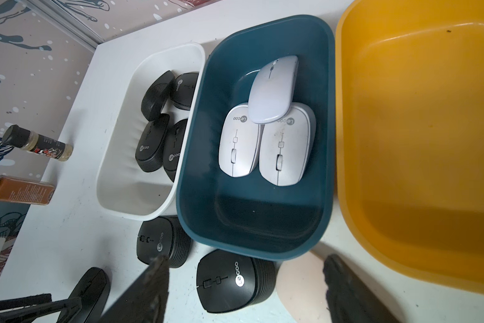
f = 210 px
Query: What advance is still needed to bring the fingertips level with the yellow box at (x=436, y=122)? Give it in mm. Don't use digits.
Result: one hundred thirty-six millimetres
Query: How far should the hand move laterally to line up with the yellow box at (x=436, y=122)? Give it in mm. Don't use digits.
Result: right by one hundred eighty-seven millimetres
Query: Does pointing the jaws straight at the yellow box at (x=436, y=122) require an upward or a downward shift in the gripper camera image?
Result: up
